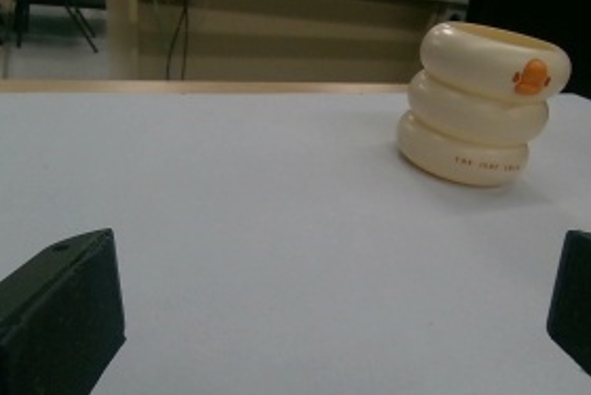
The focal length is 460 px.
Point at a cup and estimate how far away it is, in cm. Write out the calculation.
Pixel: (484, 104)
Endpoints: (411, 85), (544, 125)
Size in the image = √((544 - 411)² + (125 - 85)²) = 139 px
Actual size ≈ 9.8 cm
Distance from the camera = focal length × actual size / size in the image = 460 × 9.8 / 139 = 32.4 cm
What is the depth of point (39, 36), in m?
3.06
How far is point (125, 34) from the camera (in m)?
1.55
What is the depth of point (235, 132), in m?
0.37
